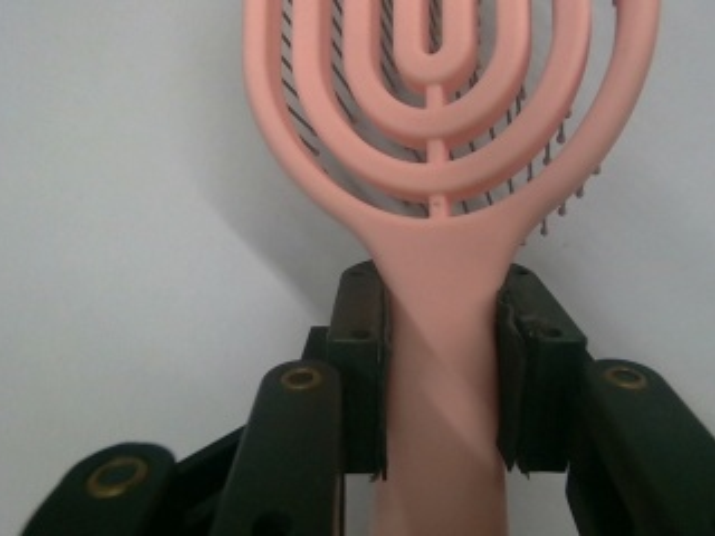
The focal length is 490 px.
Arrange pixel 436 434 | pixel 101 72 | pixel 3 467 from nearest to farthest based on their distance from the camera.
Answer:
pixel 436 434 → pixel 3 467 → pixel 101 72

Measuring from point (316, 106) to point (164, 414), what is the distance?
0.260 feet

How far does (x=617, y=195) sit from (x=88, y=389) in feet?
0.462

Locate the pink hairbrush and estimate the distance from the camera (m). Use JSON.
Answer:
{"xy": [445, 168], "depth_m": 0.075}

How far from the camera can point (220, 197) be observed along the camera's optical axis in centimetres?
12.7

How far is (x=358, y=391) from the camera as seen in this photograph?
2.55 inches

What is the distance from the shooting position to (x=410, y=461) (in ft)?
0.244

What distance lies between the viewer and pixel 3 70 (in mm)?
135

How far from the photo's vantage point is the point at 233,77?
134mm

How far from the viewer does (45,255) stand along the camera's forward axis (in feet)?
0.407

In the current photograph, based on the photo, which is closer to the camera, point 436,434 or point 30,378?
point 436,434

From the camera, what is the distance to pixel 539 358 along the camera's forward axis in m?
0.063

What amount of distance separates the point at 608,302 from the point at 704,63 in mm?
79

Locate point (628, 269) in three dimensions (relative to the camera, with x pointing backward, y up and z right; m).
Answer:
(-0.121, 0.000, 0.071)

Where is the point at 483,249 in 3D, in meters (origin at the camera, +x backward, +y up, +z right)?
(-0.075, 0.003, 0.020)

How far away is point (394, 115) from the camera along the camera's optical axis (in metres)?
0.079

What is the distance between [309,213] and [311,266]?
1.4cm

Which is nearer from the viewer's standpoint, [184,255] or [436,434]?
[436,434]
